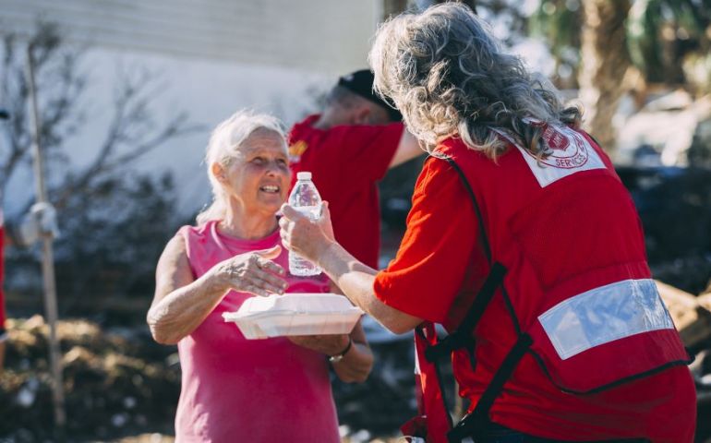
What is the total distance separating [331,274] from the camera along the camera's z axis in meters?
2.60

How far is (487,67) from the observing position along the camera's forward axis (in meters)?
2.45

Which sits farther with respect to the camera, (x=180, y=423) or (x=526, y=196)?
(x=180, y=423)

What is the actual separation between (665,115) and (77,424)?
1263 inches

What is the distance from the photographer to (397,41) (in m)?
2.52

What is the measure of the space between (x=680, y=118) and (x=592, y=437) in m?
28.9

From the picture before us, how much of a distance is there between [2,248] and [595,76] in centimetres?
1249

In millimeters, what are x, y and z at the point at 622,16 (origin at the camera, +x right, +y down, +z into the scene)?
(4550, -3497, 15219)

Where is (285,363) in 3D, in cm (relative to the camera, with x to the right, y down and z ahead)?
(-24, 49, 309)

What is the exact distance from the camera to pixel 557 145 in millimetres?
2396

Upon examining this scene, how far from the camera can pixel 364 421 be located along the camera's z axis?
6.64m

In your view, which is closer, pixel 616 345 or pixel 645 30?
pixel 616 345

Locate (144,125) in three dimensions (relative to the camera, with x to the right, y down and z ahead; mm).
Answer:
(-2976, -1361, 12609)

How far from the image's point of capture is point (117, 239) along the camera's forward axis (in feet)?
30.2

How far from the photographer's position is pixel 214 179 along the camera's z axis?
3328mm

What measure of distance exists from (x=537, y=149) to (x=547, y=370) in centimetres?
57

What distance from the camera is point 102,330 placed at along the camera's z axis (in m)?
8.28

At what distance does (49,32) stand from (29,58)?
324 centimetres

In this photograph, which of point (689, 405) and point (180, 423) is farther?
point (180, 423)

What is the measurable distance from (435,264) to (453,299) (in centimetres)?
13

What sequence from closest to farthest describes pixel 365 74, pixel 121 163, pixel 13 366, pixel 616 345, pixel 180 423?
pixel 616 345, pixel 180 423, pixel 365 74, pixel 13 366, pixel 121 163

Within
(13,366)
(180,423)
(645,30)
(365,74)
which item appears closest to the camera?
(180,423)

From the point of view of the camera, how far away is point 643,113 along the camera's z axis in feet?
121
